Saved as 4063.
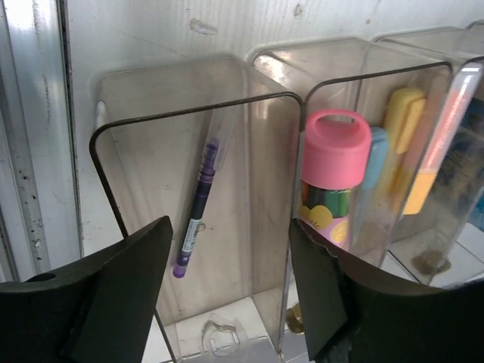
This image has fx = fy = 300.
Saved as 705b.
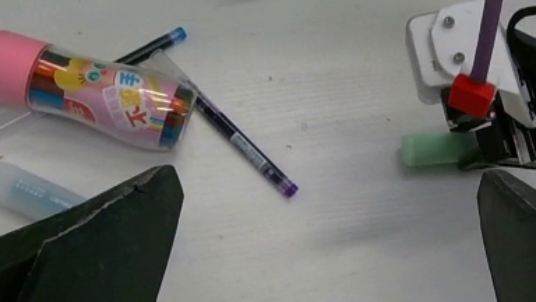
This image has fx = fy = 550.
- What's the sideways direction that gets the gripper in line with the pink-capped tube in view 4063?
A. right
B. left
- A
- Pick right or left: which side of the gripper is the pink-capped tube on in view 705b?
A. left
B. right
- A
